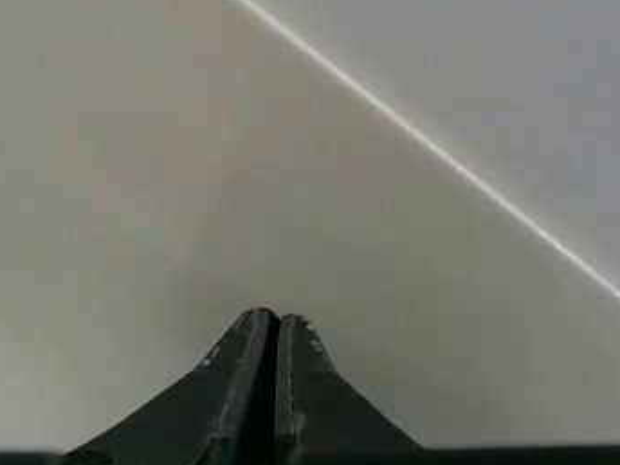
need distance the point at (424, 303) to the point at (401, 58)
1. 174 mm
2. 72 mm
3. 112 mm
1. 174 mm
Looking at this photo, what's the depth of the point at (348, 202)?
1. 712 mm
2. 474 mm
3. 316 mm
2. 474 mm
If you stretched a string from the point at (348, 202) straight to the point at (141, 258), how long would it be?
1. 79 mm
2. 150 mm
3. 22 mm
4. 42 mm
2. 150 mm
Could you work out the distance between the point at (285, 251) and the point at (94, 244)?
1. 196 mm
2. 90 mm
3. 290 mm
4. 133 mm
4. 133 mm
